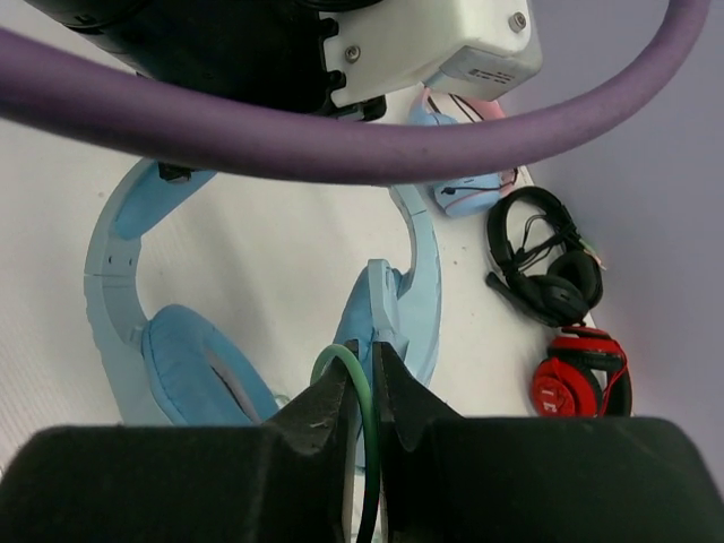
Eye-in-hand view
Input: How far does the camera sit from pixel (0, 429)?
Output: ~13.2in
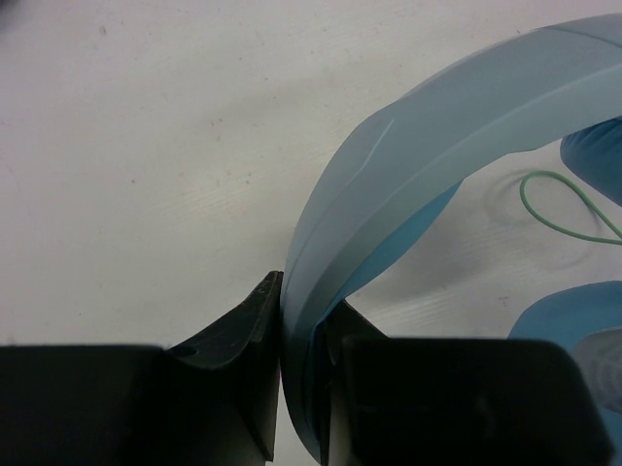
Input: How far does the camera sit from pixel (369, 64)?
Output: ~12.7in
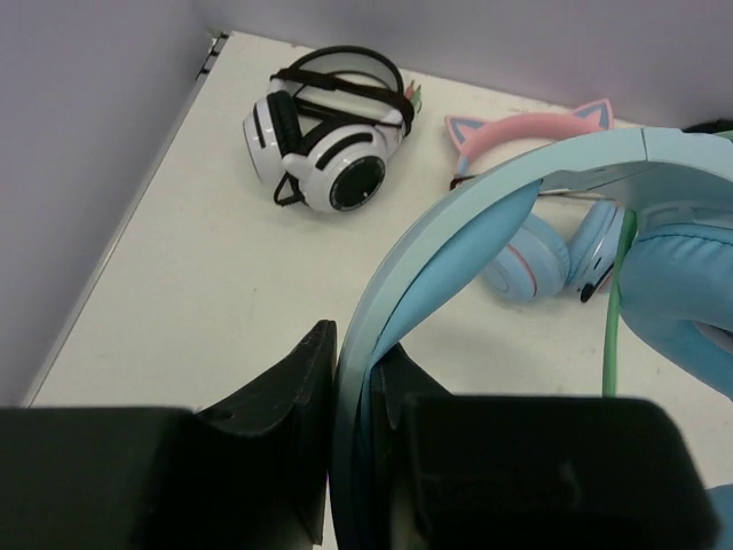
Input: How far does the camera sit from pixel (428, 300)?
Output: ~4.2in
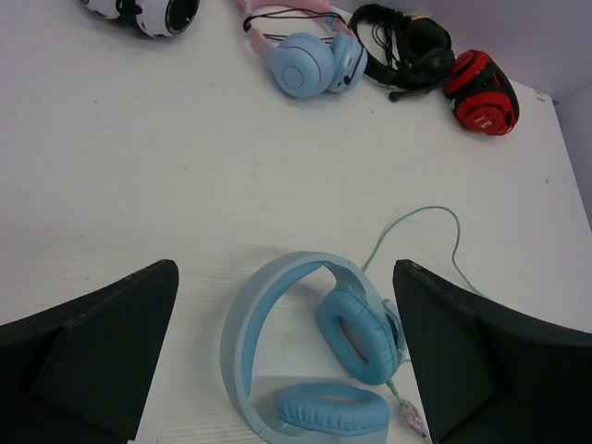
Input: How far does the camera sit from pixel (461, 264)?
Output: ~22.2in
